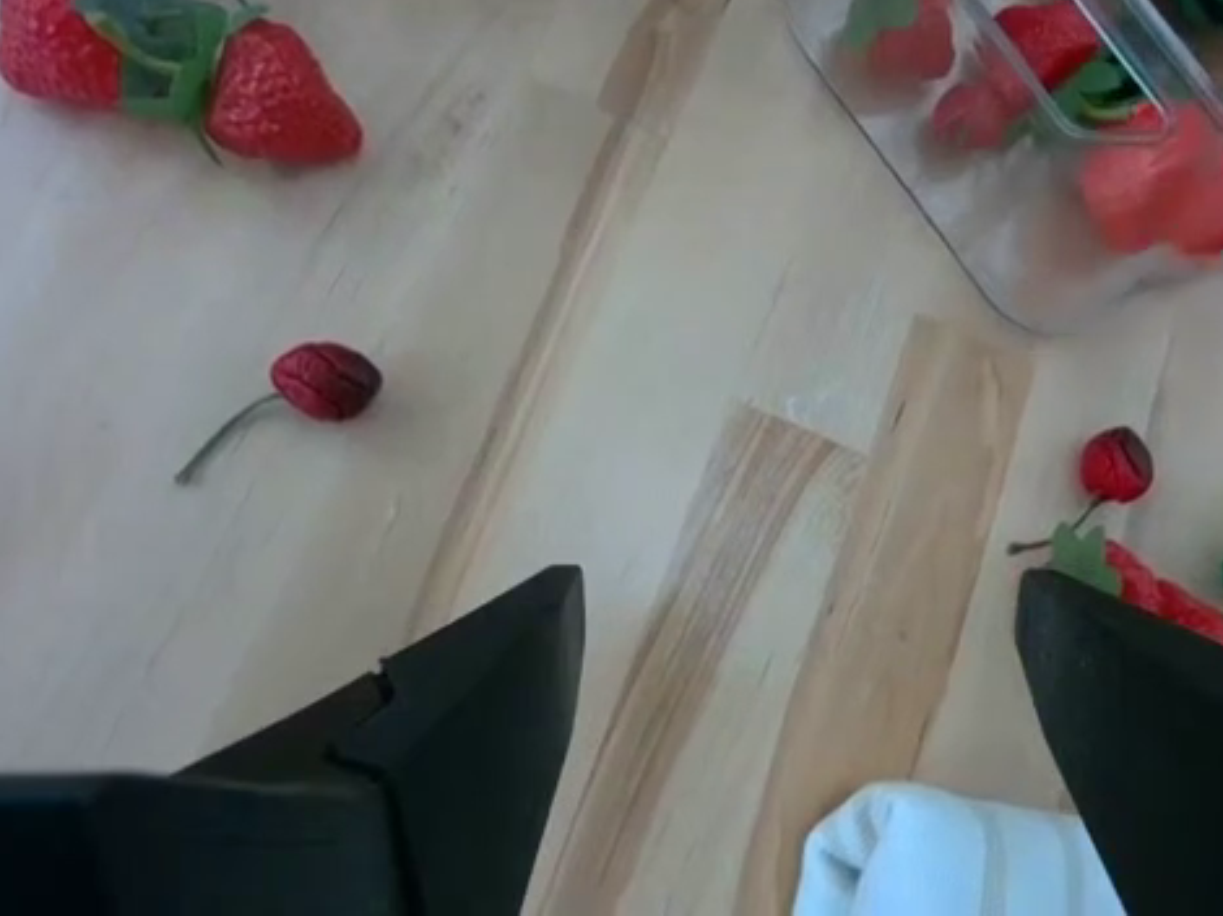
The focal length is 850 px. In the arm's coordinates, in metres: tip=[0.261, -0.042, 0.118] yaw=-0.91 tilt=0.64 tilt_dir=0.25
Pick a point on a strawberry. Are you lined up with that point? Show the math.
Strawberry: at (279, 113)
Where the gripper would land if lowered vertically: (637, 630)
Offset right in the picture ≈ -0.094 m
Offset up in the picture ≈ 0.117 m
Picture right, in the arm's axes = (cos(yaw), sin(yaw)) = (cos(-0.91), sin(-0.91)) = (0.614, -0.790)
Picture up, in the arm's axes = (-sin(yaw), cos(yaw)) = (0.790, 0.614)
Move = offset right * picture right + offset up * picture up = -0.094 * (0.614, -0.790) + 0.117 * (0.790, 0.614) = (0.035, 0.146) m
Target = tip + move = (0.261, -0.042) + (0.035, 0.146) = (0.296, 0.104) m
Distance to move = sqrt(0.035^2 + 0.146^2) = 0.150 m
Lined up (within 0.02 m)? 0.150 >= 0.02, so no
